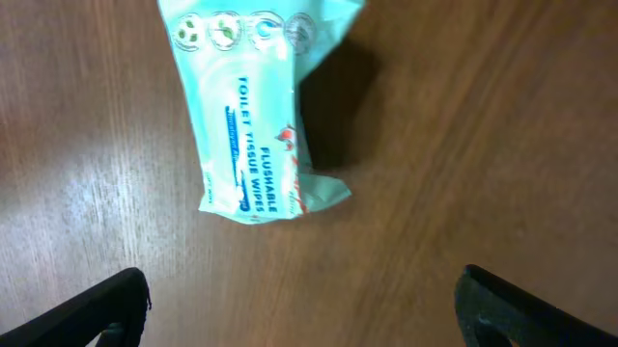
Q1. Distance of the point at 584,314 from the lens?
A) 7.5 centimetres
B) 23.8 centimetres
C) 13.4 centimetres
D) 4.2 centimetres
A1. B) 23.8 centimetres

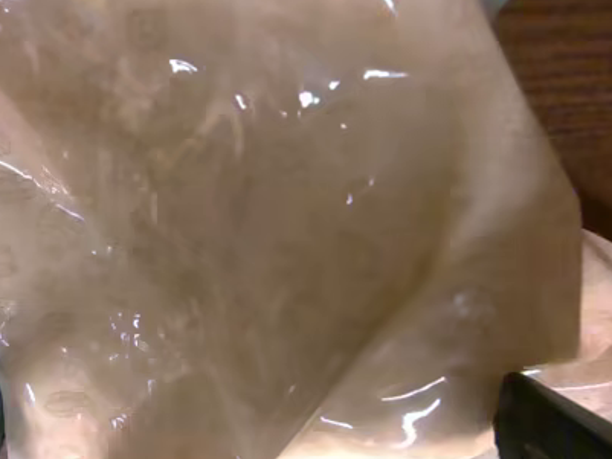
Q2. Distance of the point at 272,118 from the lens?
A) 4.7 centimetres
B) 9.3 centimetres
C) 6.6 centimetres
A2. B) 9.3 centimetres

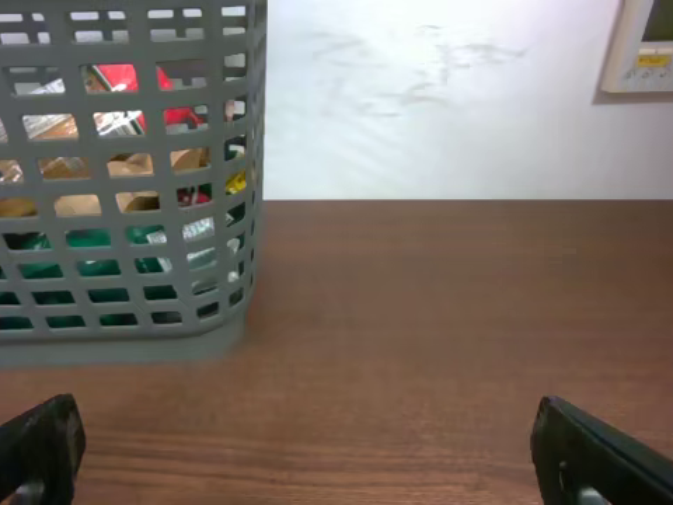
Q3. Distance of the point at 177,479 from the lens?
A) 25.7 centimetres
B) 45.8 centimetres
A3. A) 25.7 centimetres

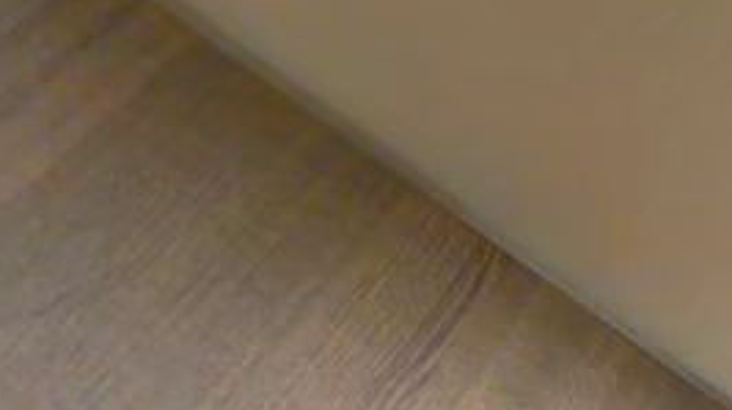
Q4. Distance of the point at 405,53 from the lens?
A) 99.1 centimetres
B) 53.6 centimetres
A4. B) 53.6 centimetres

